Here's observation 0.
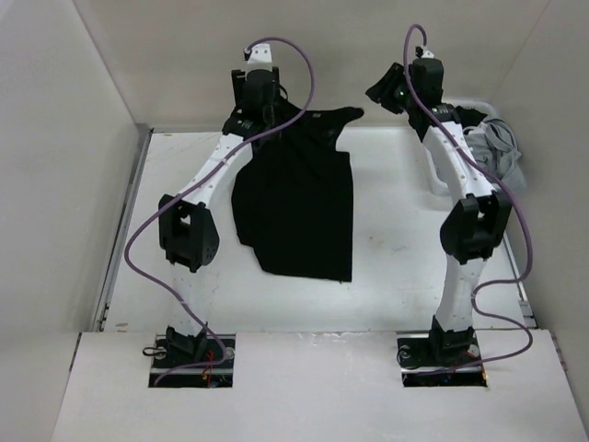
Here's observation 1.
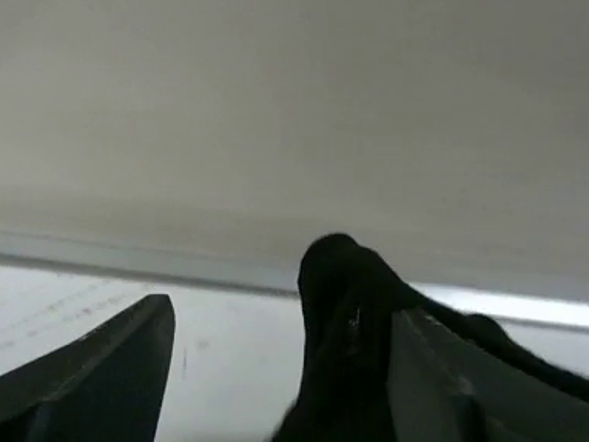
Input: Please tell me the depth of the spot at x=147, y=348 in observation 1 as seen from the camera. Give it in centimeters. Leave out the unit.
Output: 12.7
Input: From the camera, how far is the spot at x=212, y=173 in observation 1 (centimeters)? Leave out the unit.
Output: 41.0
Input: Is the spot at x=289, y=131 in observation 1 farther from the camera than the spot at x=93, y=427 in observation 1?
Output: yep
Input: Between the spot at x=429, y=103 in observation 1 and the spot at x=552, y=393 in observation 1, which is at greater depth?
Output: spot at x=429, y=103 in observation 1
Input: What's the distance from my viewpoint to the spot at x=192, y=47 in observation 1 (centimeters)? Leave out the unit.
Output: 31.5
